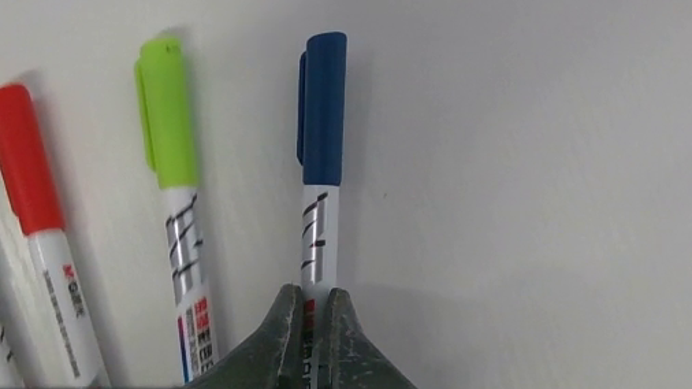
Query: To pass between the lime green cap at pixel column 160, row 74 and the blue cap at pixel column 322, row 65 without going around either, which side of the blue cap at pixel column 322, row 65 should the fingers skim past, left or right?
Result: left
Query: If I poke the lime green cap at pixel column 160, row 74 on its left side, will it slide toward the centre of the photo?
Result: yes
